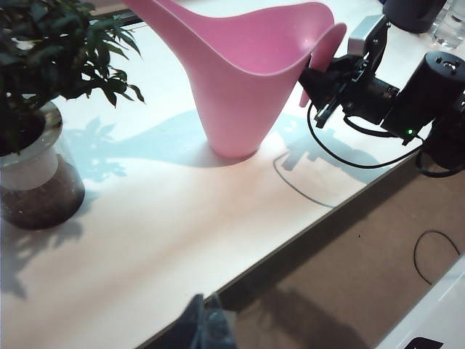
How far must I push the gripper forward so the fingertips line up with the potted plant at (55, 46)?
About 16.9 centimetres, forward only.
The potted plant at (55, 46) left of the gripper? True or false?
true
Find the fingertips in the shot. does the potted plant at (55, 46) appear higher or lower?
In the shot, the potted plant at (55, 46) appears higher than the fingertips.
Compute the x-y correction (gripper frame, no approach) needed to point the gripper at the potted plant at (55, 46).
You'd move 11.4 centimetres to the left and 4.7 centimetres up.
